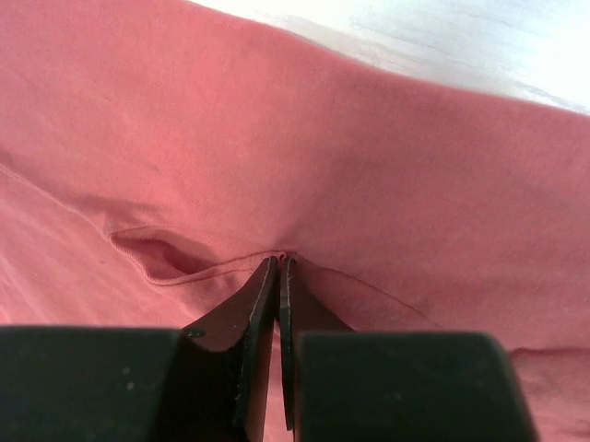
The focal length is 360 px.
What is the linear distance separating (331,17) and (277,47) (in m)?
0.02

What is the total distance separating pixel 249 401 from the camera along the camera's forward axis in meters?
0.06

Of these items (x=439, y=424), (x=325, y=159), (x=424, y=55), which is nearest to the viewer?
(x=439, y=424)

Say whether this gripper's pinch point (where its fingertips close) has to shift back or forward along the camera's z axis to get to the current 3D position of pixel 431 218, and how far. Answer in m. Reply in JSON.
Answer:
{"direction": "back", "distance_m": 0.029}

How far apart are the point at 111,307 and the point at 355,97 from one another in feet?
0.59

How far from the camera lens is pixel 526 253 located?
4.47 inches

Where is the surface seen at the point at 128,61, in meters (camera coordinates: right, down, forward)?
(-0.068, -0.068, 0.146)

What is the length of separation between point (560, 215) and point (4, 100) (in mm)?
248

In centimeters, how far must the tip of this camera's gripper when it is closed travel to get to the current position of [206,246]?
3.7

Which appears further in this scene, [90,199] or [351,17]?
[90,199]

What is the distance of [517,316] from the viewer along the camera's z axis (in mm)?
121

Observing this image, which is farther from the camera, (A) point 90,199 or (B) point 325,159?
(A) point 90,199

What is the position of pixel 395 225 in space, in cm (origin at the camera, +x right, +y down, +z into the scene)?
(3.5, -0.1, 12.6)

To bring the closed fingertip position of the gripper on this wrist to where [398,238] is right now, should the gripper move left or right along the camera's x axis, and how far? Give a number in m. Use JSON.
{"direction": "right", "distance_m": 0.043}

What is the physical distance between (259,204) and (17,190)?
157mm

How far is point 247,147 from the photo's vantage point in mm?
139

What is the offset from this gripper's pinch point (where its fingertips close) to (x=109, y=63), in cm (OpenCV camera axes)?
(-7.2, -8.5, 0.1)

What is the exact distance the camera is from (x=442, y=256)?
0.12 metres

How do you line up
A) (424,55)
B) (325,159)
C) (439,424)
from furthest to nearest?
(325,159), (424,55), (439,424)

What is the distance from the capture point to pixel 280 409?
65 millimetres

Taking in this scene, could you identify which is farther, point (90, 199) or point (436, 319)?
point (90, 199)

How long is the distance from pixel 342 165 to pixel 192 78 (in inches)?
2.65

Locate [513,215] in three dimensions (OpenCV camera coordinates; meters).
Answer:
(0.068, -0.004, 0.112)

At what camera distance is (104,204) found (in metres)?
0.18

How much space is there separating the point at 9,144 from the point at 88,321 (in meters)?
0.11

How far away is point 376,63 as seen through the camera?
11.2 cm

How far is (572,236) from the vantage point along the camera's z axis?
0.11 metres
